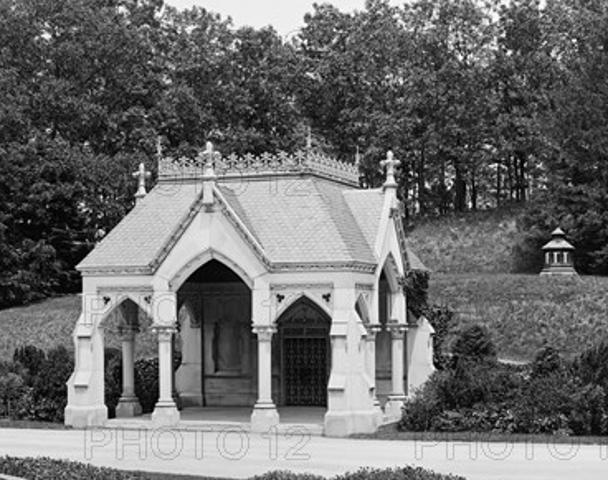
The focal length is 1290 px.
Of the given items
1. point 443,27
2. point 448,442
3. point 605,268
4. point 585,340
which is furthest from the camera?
point 443,27

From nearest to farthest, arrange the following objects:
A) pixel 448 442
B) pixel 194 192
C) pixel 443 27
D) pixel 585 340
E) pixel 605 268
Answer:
1. pixel 448 442
2. pixel 194 192
3. pixel 585 340
4. pixel 605 268
5. pixel 443 27

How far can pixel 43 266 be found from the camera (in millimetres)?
58583

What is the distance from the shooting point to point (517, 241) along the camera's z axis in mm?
58933

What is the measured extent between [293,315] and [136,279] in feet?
16.6

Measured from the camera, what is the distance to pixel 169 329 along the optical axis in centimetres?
3285

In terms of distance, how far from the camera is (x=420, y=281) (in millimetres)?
37576

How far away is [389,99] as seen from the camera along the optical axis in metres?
66.9

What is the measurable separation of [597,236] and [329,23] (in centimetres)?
2300

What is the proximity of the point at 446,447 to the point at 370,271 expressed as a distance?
6.98 meters

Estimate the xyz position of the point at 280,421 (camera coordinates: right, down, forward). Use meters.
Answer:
(-0.60, 4.59, 32.52)

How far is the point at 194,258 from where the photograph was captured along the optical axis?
108 ft

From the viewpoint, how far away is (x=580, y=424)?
29.9 meters

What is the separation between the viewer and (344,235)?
109 feet

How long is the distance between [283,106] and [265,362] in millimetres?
35844

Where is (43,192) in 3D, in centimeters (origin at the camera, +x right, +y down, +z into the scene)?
(-1188, -219, 5864)

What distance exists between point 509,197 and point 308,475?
58.4 metres

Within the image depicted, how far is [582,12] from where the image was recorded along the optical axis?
61216 mm

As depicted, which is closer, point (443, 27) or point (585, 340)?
point (585, 340)

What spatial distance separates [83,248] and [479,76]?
2158 cm

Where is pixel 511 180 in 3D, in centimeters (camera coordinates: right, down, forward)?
(1150, -329, 7250)

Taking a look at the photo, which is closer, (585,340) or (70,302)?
(585,340)
